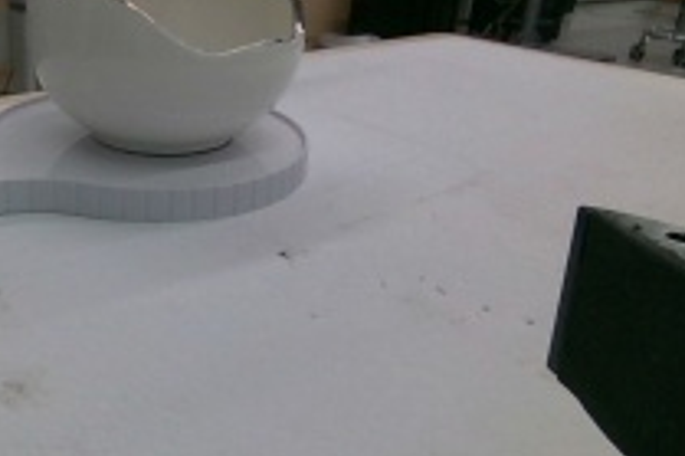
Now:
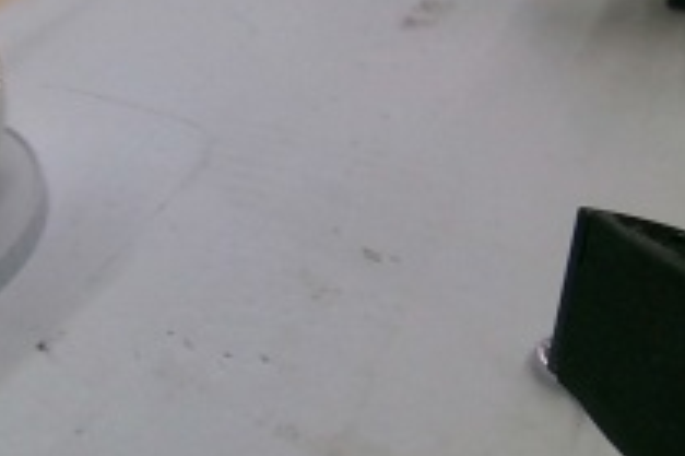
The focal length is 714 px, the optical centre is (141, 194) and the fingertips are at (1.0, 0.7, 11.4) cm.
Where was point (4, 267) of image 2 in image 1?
[261, 189]
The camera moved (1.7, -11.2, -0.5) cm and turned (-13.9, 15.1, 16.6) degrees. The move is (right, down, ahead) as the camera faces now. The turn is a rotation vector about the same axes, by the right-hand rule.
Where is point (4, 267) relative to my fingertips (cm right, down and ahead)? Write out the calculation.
Same point in image 1: (261, 189)
Lens distortion: small
Without the rotation = (261, 189) rotated by (13.9, -15.1, -16.6) degrees = (42, 6)
Parallax in y = 6 − 267 = -261 px
Pixels from centre = 6 − 194 = -188 px
Depth = (focal length × move down − pixels from centre × move ahead) / parallax = (714 × (-11.2) − (-188) × (-0.5)) / (-261) = (-7996.8 − 94) / (-261) = -8090.8 / (-261) = 31.0 cm
Right of the camera = (x − centre x) × depth / focal length = (4 − 141) × 31.0 / 714 = -5.9 cm
Down from the camera = (y − centre y) × depth / focal length = (267 − 194) × 31.0 / 714 = 3.2 cm
From the fingertips = (right, down, depth) − fingertips = (-5.9, 3.2, 31.0) − (1.0, 0.7, 11.4) = (-6.9, 2.5, 19.6) cm
Between the fingers? no
